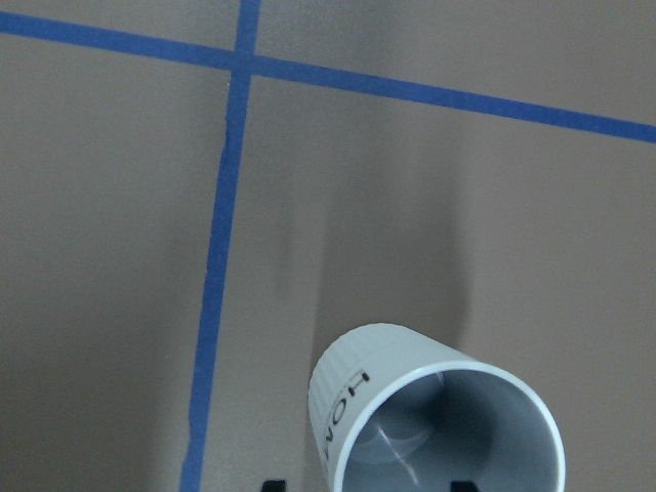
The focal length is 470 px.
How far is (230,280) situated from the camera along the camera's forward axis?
23.9 cm

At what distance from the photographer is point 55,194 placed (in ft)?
0.743

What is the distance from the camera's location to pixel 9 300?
224 mm

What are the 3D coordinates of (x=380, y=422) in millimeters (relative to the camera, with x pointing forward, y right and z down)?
(245, 27, 92)

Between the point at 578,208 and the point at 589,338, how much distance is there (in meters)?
0.075

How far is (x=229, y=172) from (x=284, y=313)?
7.7 centimetres

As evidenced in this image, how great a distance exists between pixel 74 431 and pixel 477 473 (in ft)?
0.632

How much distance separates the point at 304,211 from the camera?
0.803 feet

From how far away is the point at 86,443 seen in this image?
0.230 m

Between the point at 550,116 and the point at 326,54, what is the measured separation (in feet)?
0.425

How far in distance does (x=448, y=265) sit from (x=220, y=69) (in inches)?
6.15

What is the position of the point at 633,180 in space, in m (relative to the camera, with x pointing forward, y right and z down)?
(0.274, 0.176, -0.037)

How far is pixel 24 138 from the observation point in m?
0.224

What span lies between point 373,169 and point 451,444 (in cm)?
14.4

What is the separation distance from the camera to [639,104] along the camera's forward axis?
27.3 cm

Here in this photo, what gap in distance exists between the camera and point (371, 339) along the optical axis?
214 millimetres

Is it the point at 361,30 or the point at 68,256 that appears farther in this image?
the point at 361,30

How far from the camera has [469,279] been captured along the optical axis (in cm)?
25.9

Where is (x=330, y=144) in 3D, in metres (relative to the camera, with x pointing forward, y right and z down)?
(0.246, 0.001, -0.052)
